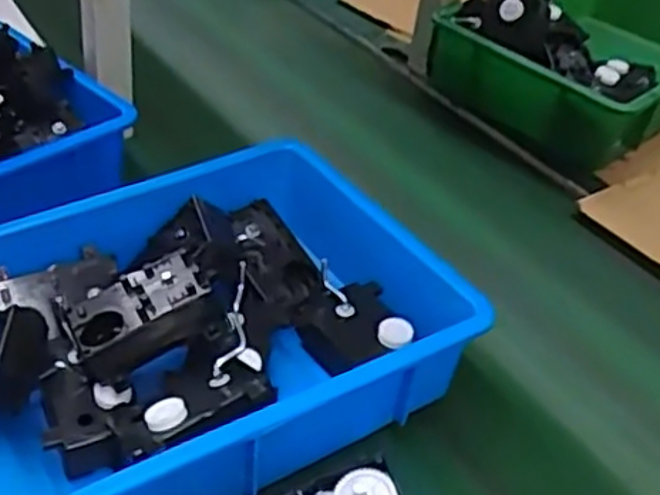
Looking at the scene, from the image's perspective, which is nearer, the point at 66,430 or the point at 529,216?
the point at 66,430

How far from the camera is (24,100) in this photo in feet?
2.384

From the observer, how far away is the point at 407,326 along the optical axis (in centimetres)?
63.9

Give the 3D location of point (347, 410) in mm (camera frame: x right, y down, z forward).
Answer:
(11, 109, 562)

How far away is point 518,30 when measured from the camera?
98.5cm

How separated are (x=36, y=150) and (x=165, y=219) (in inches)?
5.37

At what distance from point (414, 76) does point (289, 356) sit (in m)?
0.522

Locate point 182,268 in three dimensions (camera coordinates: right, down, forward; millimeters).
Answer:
(-107, 15, 601)

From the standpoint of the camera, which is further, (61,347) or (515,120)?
(515,120)

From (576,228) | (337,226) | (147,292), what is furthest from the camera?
(576,228)

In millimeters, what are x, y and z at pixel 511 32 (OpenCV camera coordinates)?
(208, -249, 986)

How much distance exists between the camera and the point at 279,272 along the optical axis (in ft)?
2.304

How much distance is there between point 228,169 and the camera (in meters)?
0.715

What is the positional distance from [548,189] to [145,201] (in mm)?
459

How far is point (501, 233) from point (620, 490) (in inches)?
12.81

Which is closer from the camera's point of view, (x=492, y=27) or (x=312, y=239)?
(x=312, y=239)

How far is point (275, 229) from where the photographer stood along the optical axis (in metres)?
0.718

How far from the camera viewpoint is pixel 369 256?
0.698 m

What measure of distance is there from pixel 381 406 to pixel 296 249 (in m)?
0.177

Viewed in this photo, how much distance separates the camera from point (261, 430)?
0.513 meters

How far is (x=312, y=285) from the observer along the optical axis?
2.361 ft

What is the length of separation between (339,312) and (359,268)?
0.169 ft

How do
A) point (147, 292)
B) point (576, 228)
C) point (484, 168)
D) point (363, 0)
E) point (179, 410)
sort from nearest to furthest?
point (179, 410)
point (147, 292)
point (576, 228)
point (484, 168)
point (363, 0)
